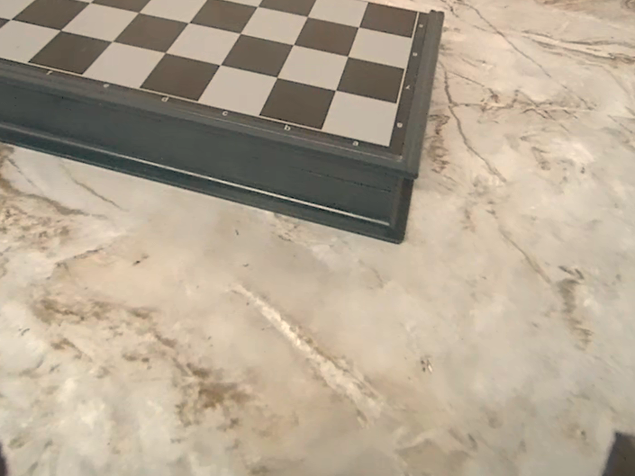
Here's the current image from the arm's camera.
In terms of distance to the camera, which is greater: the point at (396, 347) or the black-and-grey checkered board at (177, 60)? black-and-grey checkered board at (177, 60)
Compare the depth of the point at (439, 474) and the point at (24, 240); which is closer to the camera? point at (439, 474)
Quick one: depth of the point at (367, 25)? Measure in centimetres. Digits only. 30.0
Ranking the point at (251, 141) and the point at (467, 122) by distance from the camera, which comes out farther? point at (467, 122)
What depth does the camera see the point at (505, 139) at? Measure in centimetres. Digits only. 30.9
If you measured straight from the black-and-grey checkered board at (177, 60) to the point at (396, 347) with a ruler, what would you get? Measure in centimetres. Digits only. 15.1
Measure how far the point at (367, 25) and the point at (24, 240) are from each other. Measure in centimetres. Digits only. 18.4
